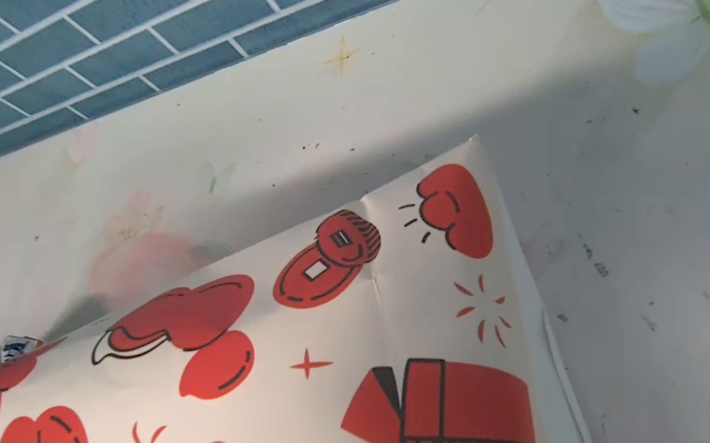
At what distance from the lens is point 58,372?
0.191 m

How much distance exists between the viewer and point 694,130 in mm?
280

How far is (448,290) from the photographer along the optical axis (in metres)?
0.175

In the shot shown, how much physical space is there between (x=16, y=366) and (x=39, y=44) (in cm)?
44.2

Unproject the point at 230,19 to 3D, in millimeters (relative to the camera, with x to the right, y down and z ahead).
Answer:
(-112, -167, 499)

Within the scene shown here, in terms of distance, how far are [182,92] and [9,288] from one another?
0.924 feet

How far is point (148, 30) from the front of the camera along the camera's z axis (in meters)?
0.517

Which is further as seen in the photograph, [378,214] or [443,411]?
[378,214]

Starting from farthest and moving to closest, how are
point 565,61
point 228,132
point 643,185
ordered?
point 228,132
point 565,61
point 643,185

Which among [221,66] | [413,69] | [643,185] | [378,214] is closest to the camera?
[378,214]

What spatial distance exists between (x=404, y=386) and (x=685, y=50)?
0.267m

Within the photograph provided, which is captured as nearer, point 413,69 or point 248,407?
point 248,407

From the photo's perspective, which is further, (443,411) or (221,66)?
(221,66)

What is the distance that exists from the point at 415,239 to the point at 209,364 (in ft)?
0.281

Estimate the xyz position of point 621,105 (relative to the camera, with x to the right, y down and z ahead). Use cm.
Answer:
(15.9, -6.2, 30.6)

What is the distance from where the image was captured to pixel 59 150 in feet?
2.010

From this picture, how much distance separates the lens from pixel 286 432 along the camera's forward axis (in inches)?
6.05

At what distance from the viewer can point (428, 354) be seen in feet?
0.531

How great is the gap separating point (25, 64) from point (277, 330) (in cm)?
54.2

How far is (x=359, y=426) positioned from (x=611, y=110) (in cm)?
25.0

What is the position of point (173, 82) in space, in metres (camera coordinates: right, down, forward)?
(-0.196, -0.135, 0.583)

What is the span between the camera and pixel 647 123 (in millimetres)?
294

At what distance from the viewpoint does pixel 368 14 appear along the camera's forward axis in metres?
0.441
